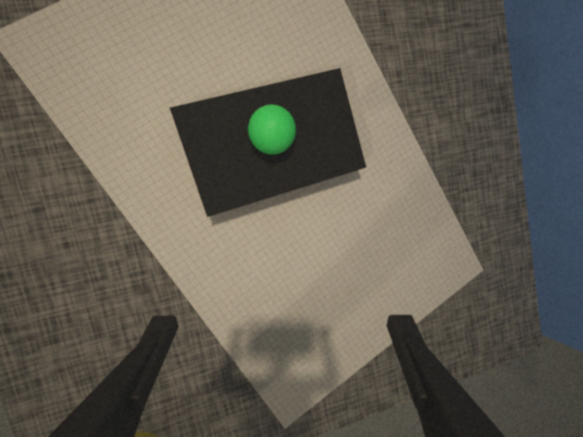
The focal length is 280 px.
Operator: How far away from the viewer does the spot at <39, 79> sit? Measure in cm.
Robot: Looks like 35.2 cm.
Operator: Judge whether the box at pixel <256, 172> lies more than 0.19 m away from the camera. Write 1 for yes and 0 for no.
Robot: 1
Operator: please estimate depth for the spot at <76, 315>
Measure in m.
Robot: Somewhere near 0.379 m.
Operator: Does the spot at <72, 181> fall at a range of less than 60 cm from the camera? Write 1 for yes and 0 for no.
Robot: 1
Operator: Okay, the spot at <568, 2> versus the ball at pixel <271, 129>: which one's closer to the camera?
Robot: the ball at pixel <271, 129>
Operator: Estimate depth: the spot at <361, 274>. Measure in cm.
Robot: The depth is 46.4 cm.
